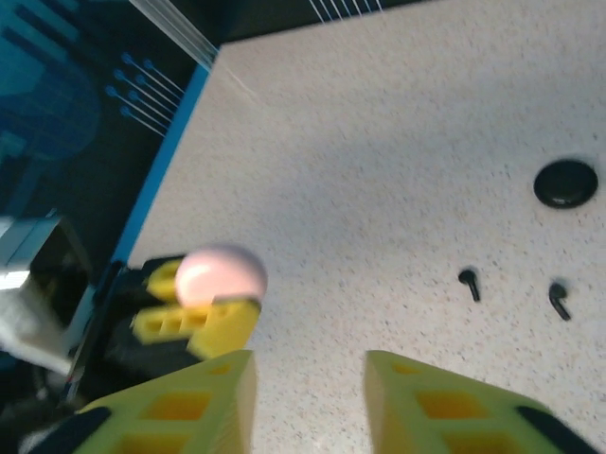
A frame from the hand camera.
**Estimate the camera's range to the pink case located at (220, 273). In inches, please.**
Roughly 7.6 in from the viewpoint.

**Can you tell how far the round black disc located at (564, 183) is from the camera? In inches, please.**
It's 13.1 in away.

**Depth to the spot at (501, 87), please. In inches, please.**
Close to 16.5 in.

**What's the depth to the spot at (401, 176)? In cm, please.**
Its depth is about 44.9 cm.

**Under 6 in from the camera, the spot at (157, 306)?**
No

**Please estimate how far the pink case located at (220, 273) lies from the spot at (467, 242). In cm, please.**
It comes to 28.4 cm.

